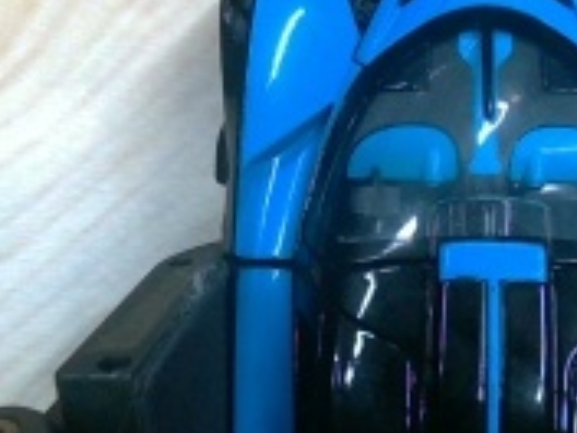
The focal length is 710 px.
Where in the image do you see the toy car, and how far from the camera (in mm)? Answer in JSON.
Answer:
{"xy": [483, 247], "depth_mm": 78}

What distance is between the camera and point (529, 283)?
0.075 metres

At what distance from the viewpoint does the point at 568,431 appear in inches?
2.86

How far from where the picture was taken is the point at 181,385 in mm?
76

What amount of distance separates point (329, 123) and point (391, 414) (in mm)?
36

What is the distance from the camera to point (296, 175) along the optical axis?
88 mm

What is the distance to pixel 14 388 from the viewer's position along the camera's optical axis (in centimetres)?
12.6

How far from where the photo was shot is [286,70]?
90 mm

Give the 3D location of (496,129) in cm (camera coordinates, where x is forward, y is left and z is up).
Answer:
(8.3, -2.5, 1.0)

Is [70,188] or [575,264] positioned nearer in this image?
[575,264]

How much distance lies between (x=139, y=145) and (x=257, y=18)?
48 mm

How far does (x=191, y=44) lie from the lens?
0.446ft

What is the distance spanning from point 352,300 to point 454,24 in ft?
0.116

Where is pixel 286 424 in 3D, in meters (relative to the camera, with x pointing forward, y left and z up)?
(0.084, 0.000, -0.025)

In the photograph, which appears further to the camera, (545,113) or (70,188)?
(70,188)

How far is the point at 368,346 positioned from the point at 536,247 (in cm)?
2.2

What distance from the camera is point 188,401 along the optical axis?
0.254 ft
